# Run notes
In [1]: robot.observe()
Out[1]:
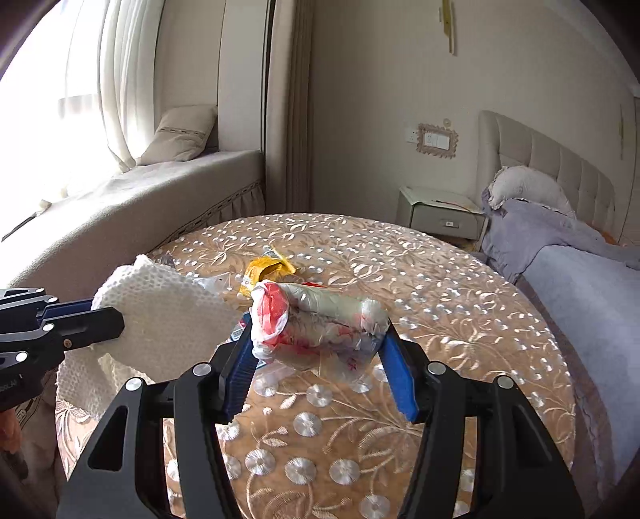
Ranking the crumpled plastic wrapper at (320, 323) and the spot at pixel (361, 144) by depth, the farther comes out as the spot at pixel (361, 144).
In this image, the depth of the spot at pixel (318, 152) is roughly one hundred forty-two centimetres.
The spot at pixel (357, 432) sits eighteen centimetres from the camera.
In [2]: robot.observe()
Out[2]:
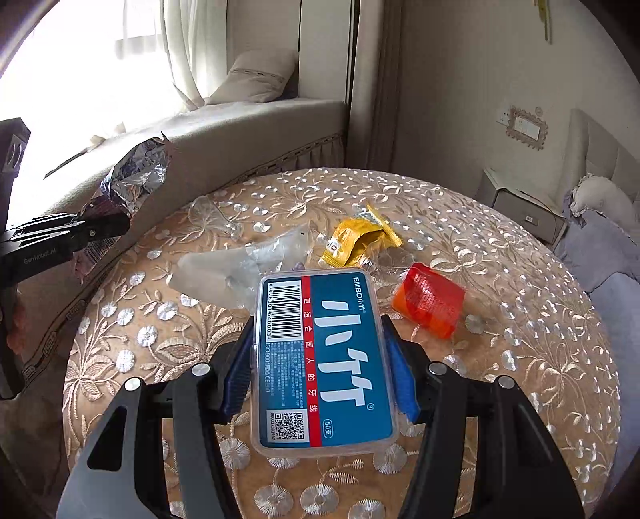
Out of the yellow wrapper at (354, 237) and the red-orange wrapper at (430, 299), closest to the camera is the red-orange wrapper.
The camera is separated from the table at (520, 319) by twenty-one centimetres.
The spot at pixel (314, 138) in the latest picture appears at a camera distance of seventy-five centimetres.
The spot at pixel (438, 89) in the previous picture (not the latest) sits one hundred eleven centimetres from the camera.
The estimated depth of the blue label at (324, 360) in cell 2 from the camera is nine centimetres.
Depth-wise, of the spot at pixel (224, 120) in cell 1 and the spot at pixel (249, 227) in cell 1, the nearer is the spot at pixel (249, 227) in cell 1.
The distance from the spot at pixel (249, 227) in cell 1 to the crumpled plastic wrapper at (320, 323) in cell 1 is forty-nine centimetres.
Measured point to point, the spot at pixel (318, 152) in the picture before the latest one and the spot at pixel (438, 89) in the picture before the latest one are ninety centimetres apart.
